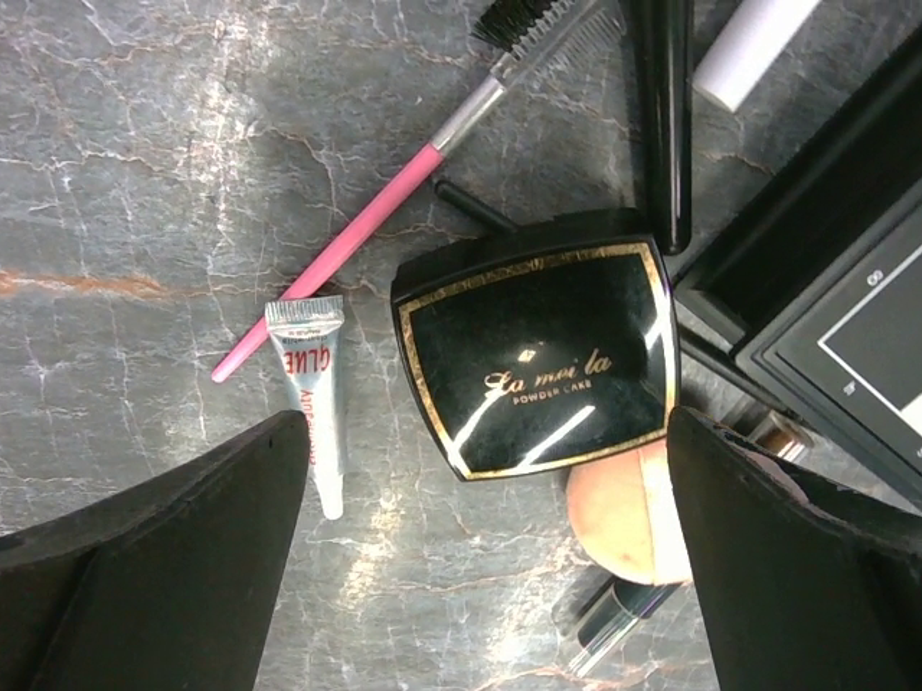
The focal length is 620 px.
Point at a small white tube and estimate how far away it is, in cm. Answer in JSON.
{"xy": [759, 42], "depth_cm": 13.2}
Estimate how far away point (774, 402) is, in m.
0.19
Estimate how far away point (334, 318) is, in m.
0.16
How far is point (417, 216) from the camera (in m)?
0.15
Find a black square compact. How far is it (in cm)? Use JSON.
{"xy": [535, 323], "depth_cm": 14.5}
